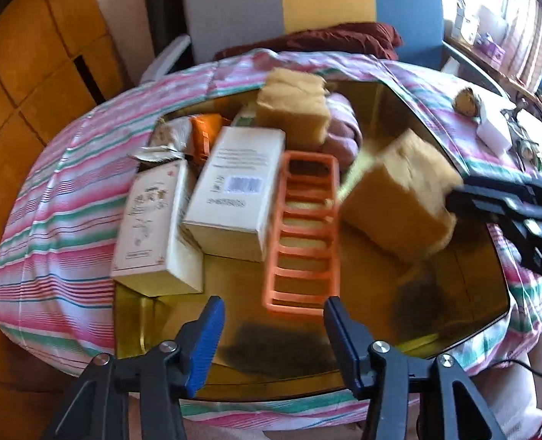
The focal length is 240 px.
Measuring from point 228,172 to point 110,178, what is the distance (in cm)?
21.7

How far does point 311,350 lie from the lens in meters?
0.142

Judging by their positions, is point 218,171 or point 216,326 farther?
point 218,171

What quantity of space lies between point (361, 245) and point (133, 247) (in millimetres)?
170

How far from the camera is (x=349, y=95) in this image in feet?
0.778

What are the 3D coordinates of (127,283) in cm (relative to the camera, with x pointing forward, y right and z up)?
(13.9, -10.2, -4.3)

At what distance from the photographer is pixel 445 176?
125 mm

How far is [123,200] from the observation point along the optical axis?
0.780ft

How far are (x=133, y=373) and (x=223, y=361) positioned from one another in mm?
97

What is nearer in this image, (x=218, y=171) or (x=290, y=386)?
(x=290, y=386)

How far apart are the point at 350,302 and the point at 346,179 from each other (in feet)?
0.372

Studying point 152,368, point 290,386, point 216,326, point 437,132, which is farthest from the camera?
point 437,132

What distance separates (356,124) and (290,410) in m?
0.256

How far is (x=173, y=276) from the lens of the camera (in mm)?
135

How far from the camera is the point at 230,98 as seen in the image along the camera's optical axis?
0.232 metres

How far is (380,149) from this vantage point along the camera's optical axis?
0.760ft

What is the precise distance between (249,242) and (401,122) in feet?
0.690

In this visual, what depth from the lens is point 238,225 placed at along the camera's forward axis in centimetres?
13.8

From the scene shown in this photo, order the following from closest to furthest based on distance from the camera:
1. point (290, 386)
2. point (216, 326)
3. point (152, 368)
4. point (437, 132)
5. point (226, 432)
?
point (152, 368), point (216, 326), point (290, 386), point (226, 432), point (437, 132)

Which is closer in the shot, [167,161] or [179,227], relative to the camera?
[179,227]

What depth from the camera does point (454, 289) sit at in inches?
5.85

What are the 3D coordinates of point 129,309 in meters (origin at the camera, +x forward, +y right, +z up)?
(0.143, -0.106, -0.065)

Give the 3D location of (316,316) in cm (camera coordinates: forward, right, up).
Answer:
(13.7, 2.9, -6.1)
